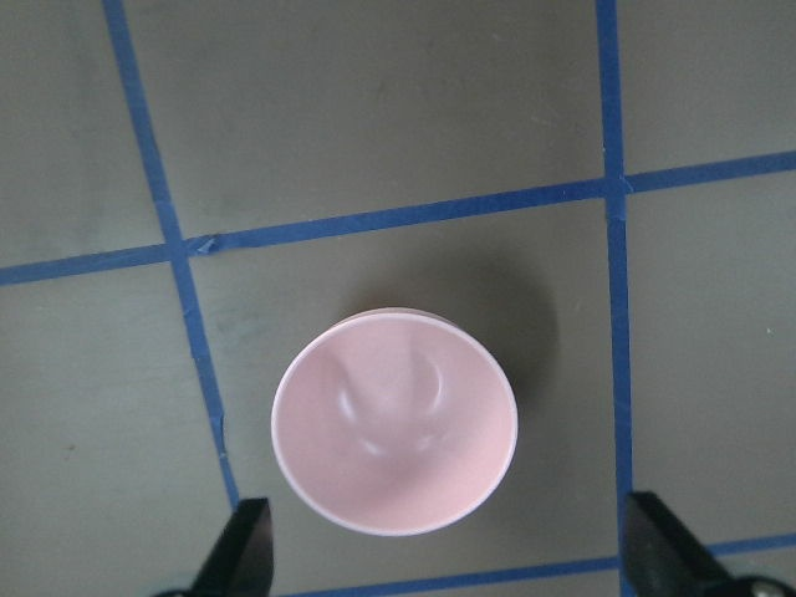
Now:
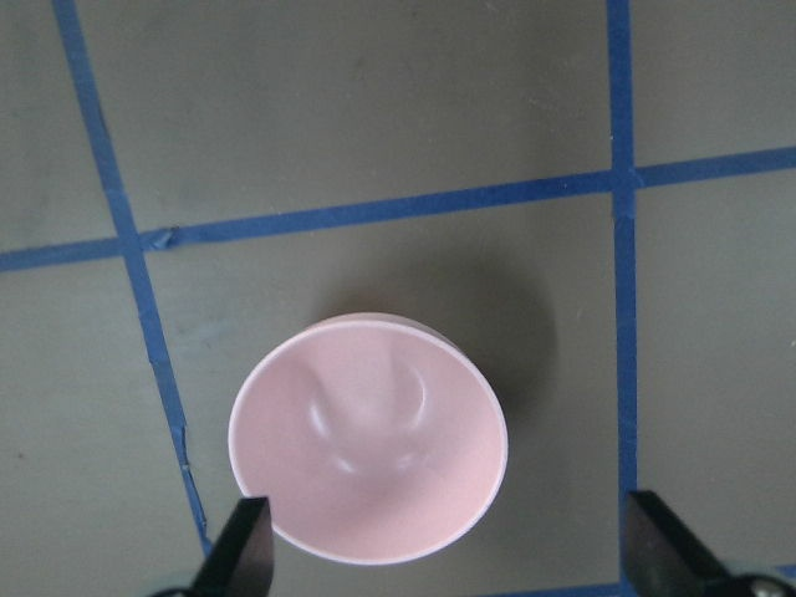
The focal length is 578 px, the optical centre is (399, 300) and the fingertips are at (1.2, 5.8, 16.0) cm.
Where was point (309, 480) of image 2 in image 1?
[339, 461]
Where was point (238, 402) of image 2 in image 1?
[279, 392]
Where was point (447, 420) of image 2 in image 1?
[462, 404]
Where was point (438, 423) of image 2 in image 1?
[453, 408]
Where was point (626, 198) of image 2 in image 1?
[617, 203]
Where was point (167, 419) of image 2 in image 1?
[207, 410]
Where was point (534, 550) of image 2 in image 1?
[540, 523]
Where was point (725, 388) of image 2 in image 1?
[710, 374]
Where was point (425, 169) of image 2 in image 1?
[441, 180]
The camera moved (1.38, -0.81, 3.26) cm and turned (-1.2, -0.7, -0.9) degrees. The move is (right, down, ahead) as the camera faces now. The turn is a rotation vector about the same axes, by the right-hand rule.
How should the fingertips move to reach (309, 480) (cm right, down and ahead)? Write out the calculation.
Match in image 1: (339, 461)
Lens distortion: small
With the camera's turn undone = (339, 461) rotated by (1.2, 0.7, 0.9) degrees = (344, 447)
Shift in x = 344 − 309 = 35 px
Pixels from centre = 344 − 399 = -55 px
Depth = (focal length × move right − pixels from centre × move ahead) ÷ shift = (578 × 1.38 − (-55) × 3.26) ÷ 35 = (797.64 − (-179.3)) ÷ 35 = 976.94 ÷ 35 = 27.9 cm
Right of the camera = (x − centre x) × depth ÷ focal length = (309 − 399) × 27.9 ÷ 578 = -4.3 cm
Down from the camera = (y − centre y) × depth ÷ focal length = (480 − 300) × 27.9 ÷ 578 = 8.7 cm
From the fingertips = (right, down, depth) − fingertips = (-4.3, 8.7, 27.9) − (1.2, 5.8, 16.0) = (-5.5, 2.9, 11.9) cm
Between the fingers? no
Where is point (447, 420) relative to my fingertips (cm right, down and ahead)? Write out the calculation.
Match in image 1: (462, 404)
Lens distortion: small
With the camera's turn undone = (462, 404) rotated by (1.2, 0.7, 0.9) degrees = (467, 393)
Shift in y = 393 − 420 = -27 px
Pixels from centre = 393 − 300 = 93 px
Depth = (focal length × move down − pixels from centre × move ahead) ÷ shift = (578 × (-0.81) − 93 × 3.26) ÷ (-27) = (-468.18 − 303.18) ÷ (-27) = -771.36 ÷ (-27) = 28.6 cm
Right of the camera = (x − centre x) × depth ÷ focal length = (447 − 399) × 28.6 ÷ 578 = 2.4 cm
Down from the camera = (y − centre y) × depth ÷ focal length = (420 − 300) × 28.6 ÷ 578 = 5.9 cm
From the fingertips = (right, down, depth) − fingertips = (2.4, 5.9, 28.6) − (1.2, 5.8, 16.0) = (1.2, 0.1, 12.6) cm
Between the fingers? no
